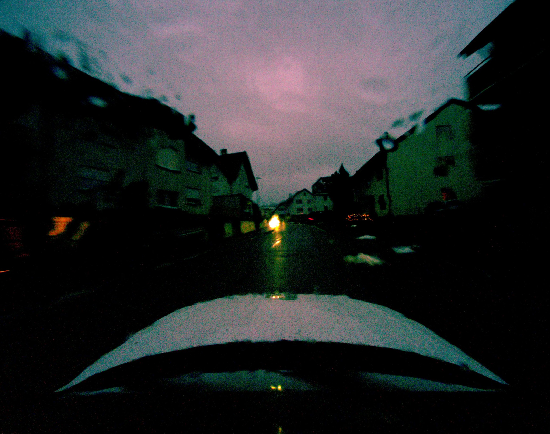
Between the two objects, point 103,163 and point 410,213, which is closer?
point 103,163

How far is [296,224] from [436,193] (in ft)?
123

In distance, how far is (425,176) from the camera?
17.9 meters

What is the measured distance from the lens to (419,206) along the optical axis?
58.2ft

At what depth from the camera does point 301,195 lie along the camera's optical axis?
7138 cm

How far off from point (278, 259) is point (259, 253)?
1611 mm

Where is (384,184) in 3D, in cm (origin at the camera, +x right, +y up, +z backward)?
(985, 293, -1917)

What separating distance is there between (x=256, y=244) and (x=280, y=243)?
151 centimetres

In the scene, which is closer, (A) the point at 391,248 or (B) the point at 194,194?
(A) the point at 391,248

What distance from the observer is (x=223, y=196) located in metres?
24.0

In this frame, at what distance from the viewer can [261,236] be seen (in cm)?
1860

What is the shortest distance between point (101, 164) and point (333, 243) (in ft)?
45.0

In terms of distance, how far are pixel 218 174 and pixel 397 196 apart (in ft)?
75.5

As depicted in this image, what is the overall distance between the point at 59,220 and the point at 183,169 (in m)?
7.07

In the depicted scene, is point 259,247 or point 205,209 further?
point 205,209

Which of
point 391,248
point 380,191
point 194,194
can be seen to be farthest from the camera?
point 380,191

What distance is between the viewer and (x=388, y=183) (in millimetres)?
18341

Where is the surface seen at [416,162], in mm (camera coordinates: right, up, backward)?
(12022, 4624, -18010)

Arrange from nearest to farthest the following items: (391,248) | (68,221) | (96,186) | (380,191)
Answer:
(391,248) → (68,221) → (96,186) → (380,191)

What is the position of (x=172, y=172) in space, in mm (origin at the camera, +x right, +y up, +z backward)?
(-7262, 2909, -14006)

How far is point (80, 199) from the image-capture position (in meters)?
10.6

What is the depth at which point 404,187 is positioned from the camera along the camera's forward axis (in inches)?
707

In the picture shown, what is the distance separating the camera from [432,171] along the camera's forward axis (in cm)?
1784
